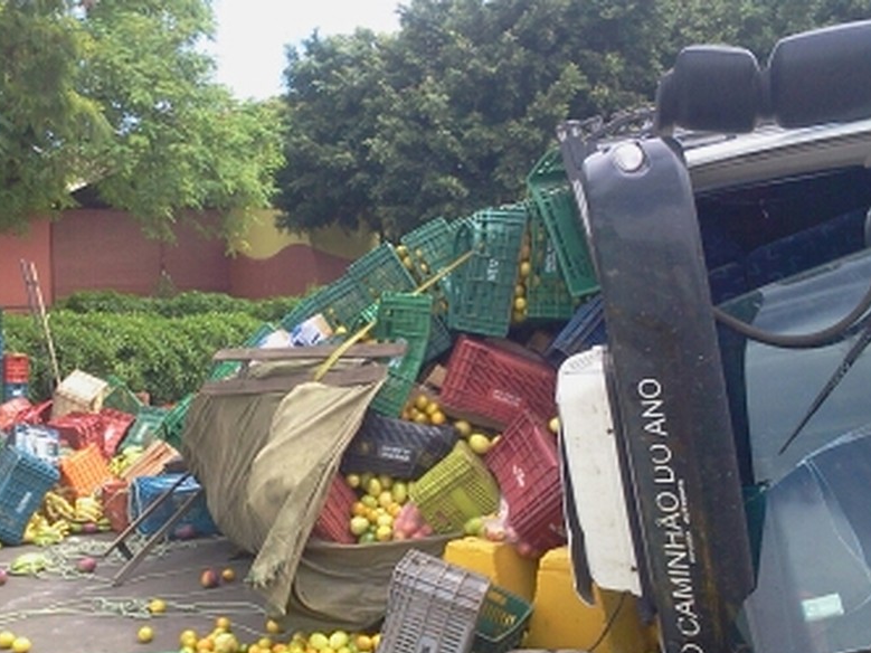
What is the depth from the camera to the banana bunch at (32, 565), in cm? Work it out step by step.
Edges: (9, 564), (50, 564)
Actual span parallel to the image plane: about 30.1 cm
Span in pixels = 50 - 9 = 41 px
Focal length: about 1140 px
Depth = focal length * actual span / span in pixels = 1140 * 30.1 / 41 = 836.9 cm
